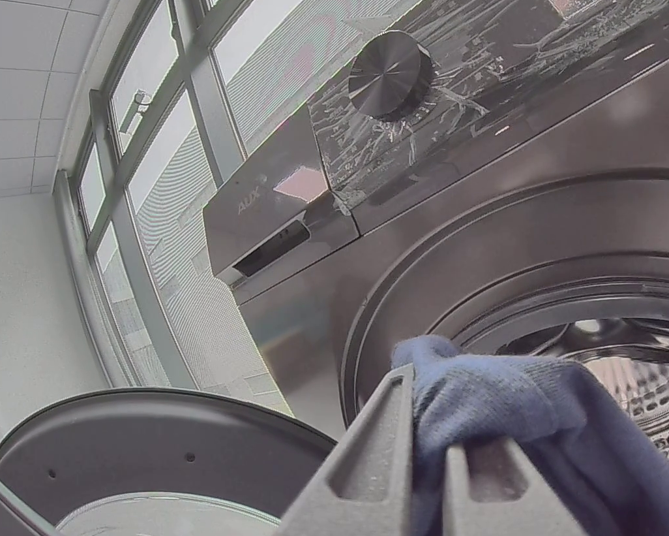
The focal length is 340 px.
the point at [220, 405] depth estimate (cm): 29.7
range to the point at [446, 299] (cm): 23.2
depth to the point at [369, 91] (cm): 19.9
